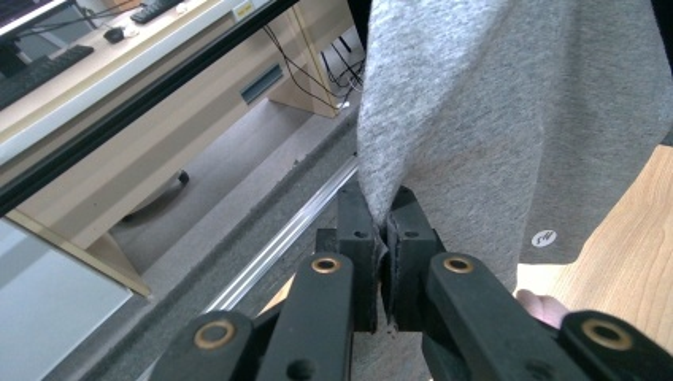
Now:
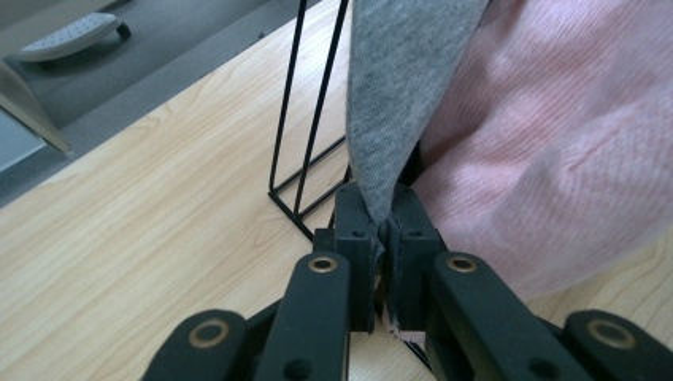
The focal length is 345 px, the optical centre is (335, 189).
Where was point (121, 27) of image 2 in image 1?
[181, 175]
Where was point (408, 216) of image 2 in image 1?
on the gripper
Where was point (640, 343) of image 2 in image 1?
on the gripper
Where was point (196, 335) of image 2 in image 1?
on the gripper
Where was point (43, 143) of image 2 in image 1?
[130, 293]
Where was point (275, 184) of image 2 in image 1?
out of view
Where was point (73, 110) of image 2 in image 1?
[150, 255]
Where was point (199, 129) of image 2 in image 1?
hidden
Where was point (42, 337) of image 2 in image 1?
out of view
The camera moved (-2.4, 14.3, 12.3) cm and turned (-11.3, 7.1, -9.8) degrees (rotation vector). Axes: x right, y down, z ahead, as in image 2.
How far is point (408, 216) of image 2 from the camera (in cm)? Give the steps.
Match in image 1: it moves with the camera, so can't triangulate
Depth by eye ≈ 8.8 cm
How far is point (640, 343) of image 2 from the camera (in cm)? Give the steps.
Match in image 1: it moves with the camera, so can't triangulate
Depth by eye ≈ 5.2 cm
